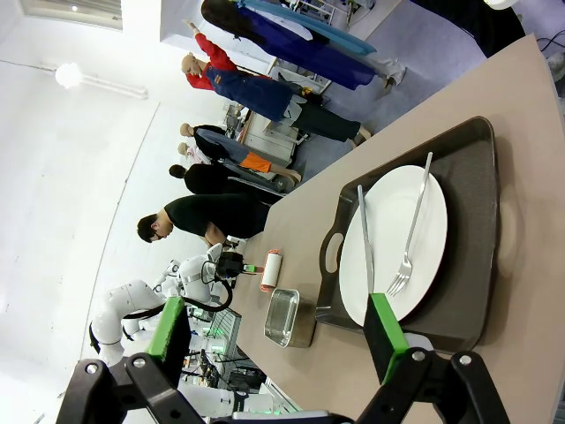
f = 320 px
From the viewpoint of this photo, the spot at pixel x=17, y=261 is 143.0 in away.
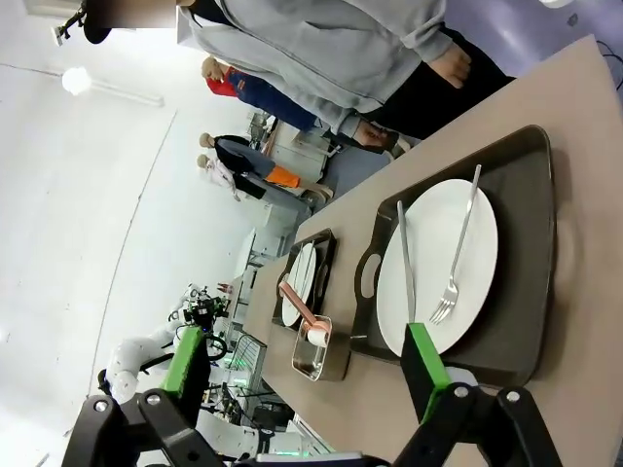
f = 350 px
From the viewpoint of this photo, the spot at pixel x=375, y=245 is 25.8 in away.
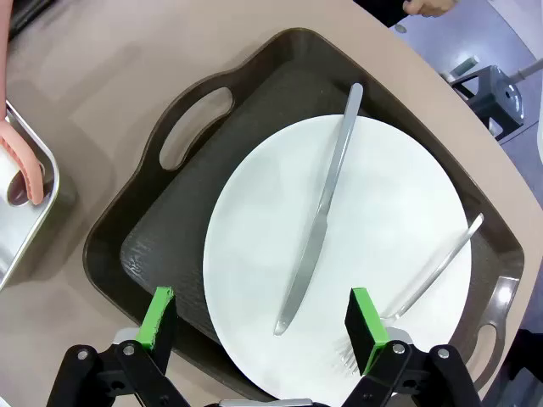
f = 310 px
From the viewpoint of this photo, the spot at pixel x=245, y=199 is 9.0 in away.
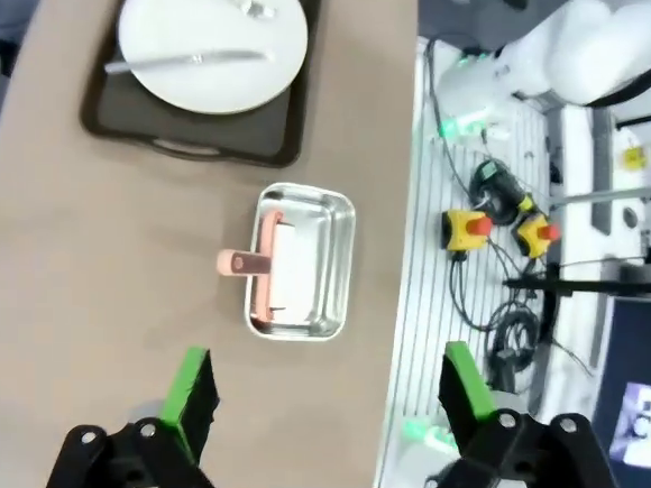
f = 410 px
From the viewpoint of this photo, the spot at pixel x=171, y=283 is 18.7 in away.
